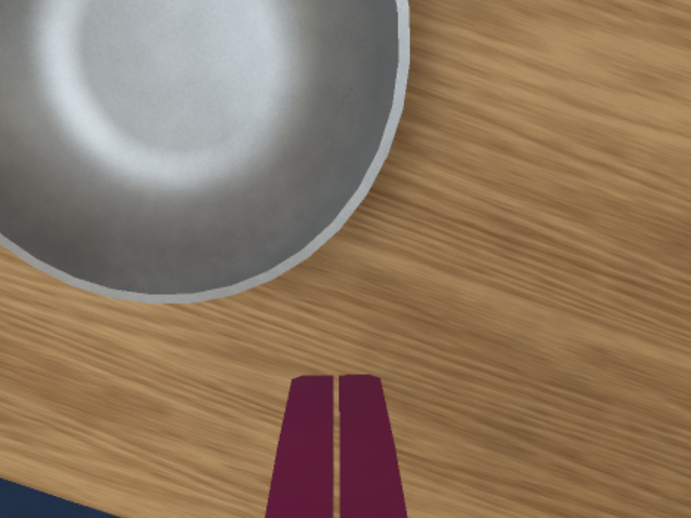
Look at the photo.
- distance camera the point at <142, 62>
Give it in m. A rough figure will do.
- 0.20 metres, roughly.
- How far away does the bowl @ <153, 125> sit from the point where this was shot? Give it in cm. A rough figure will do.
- About 20 centimetres from the camera.
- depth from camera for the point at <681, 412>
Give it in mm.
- I'd say 225 millimetres.
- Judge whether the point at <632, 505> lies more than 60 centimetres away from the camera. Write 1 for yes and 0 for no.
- 0
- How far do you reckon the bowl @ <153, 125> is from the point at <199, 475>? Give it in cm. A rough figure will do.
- Around 14 centimetres.
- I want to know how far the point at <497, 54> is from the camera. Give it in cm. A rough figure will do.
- The depth is 20 centimetres.
